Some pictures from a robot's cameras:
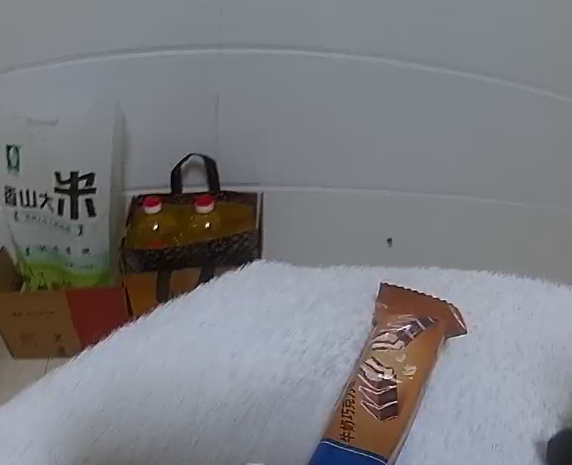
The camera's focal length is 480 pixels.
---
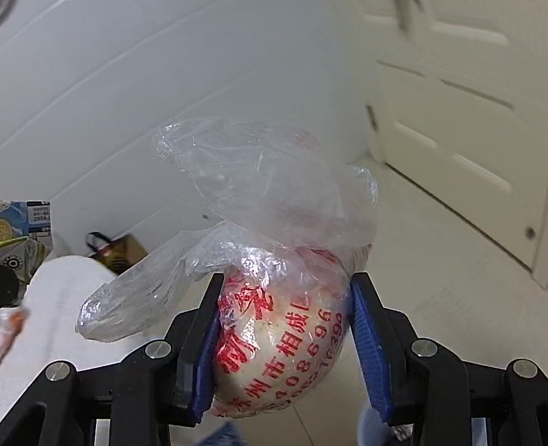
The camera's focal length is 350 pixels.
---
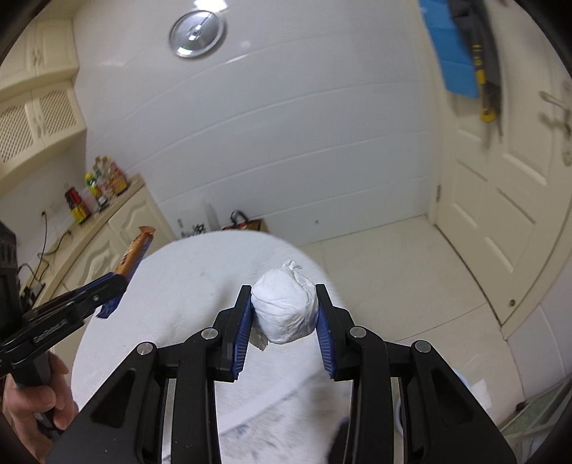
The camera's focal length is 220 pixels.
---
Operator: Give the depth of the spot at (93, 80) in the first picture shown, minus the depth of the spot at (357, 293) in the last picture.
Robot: -31.8 cm
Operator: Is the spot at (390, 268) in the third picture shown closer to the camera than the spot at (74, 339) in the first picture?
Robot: nope
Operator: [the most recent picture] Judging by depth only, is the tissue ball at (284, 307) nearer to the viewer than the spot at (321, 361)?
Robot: yep
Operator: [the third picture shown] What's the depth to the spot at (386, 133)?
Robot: 98.6 cm
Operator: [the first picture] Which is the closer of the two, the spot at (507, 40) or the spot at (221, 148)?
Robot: the spot at (507, 40)
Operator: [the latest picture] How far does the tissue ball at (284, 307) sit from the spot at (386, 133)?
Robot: 119.7 cm
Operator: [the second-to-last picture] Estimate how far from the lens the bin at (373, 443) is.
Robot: 58.1 cm
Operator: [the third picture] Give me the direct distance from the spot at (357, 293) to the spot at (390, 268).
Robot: 24.6 cm
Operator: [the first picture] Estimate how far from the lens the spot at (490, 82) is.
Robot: 72.6 cm
